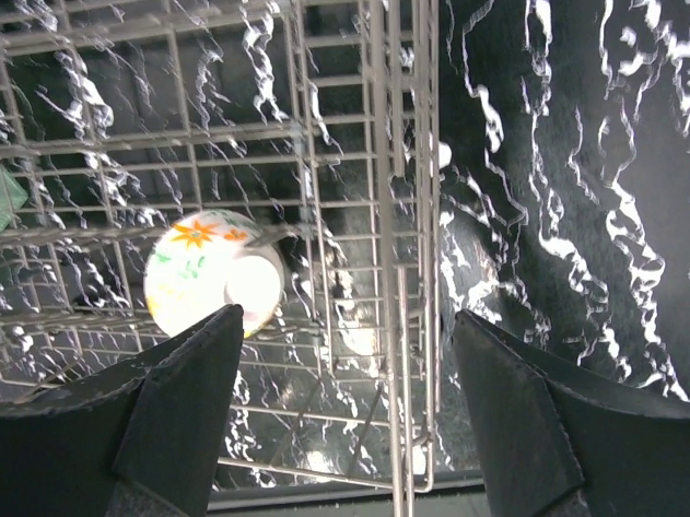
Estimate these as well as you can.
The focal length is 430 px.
**Could you estimate how far the spot at pixel (644, 77) is from the camera?**
32.6cm

**Find the distance between the spot at pixel (348, 216) and the spot at pixel (655, 204).**
26.5cm

**Depth estimate for the spot at pixel (361, 259), please.**
43.2cm

